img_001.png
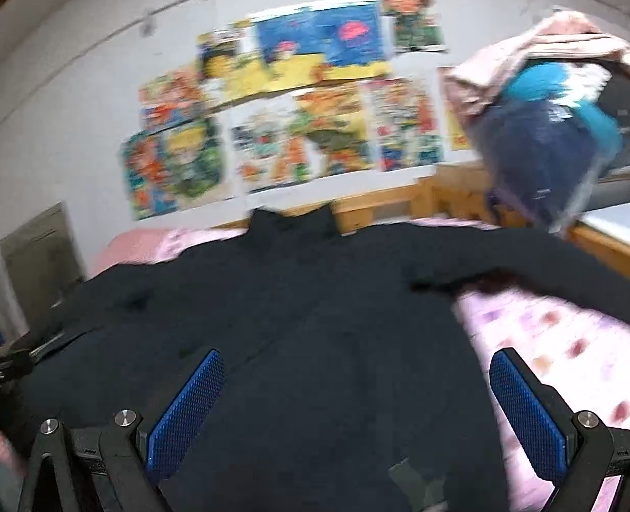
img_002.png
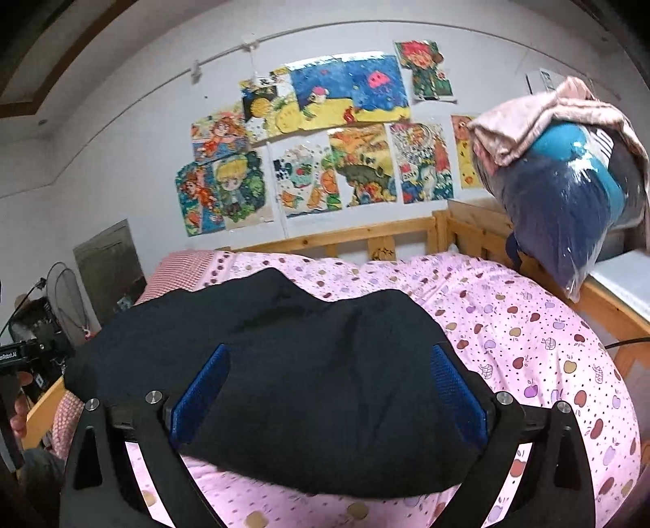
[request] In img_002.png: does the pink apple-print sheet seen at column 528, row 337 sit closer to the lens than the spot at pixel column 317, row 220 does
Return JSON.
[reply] {"value": true}
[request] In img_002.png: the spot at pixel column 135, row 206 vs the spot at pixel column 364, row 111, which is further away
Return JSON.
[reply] {"value": "spot at pixel column 135, row 206"}
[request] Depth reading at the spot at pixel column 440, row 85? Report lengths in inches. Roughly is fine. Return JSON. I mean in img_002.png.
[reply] {"value_in": 32}
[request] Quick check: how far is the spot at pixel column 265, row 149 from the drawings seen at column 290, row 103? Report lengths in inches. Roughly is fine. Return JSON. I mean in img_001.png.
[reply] {"value_in": 8}
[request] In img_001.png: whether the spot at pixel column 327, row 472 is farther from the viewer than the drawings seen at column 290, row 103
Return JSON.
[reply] {"value": false}
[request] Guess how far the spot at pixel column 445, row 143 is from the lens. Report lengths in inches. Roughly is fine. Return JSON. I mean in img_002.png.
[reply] {"value_in": 37}
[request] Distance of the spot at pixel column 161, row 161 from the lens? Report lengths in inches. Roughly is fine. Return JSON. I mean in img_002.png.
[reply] {"value_in": 40}
